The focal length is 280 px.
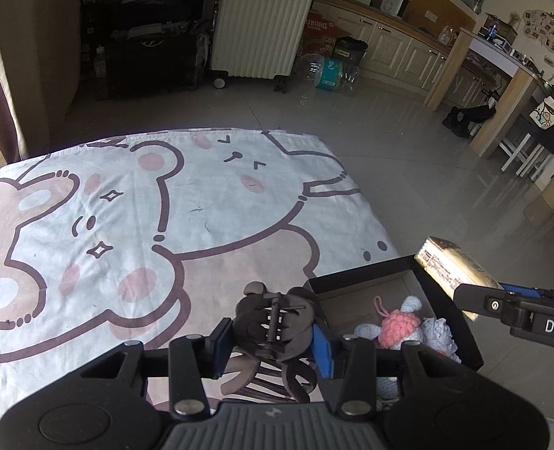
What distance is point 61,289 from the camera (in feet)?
0.867

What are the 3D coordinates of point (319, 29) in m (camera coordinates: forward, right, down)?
(1.242, 0.227, -1.063)

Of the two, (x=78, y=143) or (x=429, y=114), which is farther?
(x=429, y=114)

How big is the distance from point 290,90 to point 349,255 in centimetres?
106.4

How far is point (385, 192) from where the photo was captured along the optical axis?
0.853 meters

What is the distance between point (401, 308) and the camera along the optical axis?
0.318 m

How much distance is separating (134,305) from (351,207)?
369 mm

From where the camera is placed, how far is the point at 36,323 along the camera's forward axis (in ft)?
0.750

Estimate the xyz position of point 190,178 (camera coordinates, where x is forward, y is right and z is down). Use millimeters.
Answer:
(433, -137, -77)

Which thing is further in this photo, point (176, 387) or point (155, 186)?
point (155, 186)

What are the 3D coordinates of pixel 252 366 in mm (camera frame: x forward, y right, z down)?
(138, -13, 75)

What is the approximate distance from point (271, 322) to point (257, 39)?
3.807 feet

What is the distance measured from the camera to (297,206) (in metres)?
0.443

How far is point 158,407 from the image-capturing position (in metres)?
0.217

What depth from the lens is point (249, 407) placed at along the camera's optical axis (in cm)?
5.6

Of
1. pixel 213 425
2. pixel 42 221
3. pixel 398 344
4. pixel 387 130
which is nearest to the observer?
pixel 213 425

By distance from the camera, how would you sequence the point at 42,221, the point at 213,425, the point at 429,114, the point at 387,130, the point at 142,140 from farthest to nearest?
the point at 429,114 > the point at 387,130 > the point at 142,140 > the point at 42,221 > the point at 213,425

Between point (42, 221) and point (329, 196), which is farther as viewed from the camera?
point (329, 196)

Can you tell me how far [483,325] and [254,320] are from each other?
2.560ft

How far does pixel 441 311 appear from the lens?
0.328 meters

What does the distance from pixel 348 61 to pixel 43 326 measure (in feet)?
5.649

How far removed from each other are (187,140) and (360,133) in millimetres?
816

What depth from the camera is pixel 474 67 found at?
1.852 m
